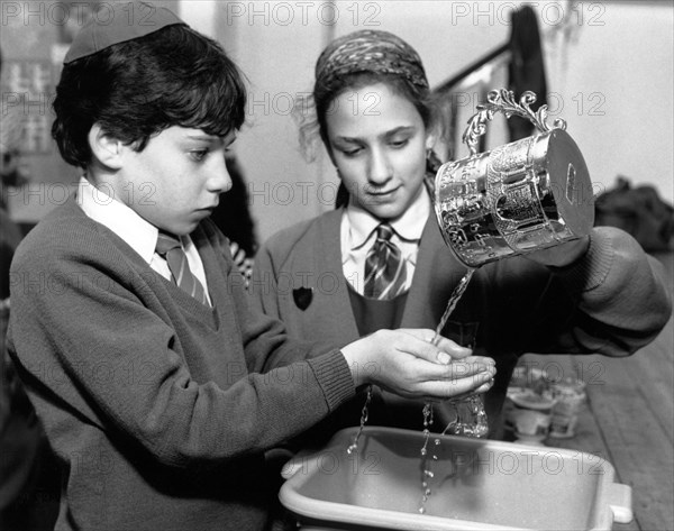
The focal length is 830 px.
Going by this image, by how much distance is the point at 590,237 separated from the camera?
3.54 ft

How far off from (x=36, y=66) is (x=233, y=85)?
1892 millimetres

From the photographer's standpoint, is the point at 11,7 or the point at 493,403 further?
the point at 11,7

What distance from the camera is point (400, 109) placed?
126cm

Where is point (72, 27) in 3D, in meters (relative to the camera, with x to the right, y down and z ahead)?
(-0.88, -0.80, 2.78)

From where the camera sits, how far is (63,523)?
1008 millimetres

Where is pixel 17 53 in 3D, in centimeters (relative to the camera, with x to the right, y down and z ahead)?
(-105, -70, 274)

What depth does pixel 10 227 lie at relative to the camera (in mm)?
1757

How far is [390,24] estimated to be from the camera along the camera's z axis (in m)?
4.35

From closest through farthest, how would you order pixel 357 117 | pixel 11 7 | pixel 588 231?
pixel 588 231 < pixel 357 117 < pixel 11 7

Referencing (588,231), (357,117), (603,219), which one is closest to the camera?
(588,231)

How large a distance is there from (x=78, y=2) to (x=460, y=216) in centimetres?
209

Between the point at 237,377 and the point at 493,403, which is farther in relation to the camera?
the point at 493,403

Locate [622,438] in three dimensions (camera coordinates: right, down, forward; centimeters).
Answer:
(70, 42, 203)

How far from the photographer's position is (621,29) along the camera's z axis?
19.1ft

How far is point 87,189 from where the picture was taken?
1045 mm

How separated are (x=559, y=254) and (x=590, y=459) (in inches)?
10.1

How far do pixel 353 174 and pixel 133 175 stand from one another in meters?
0.36

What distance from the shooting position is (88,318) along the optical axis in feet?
2.98

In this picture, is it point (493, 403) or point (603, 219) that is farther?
point (603, 219)

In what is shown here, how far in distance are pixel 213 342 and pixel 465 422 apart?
0.37m

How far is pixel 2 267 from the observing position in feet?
5.79

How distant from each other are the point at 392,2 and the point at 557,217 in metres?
3.61
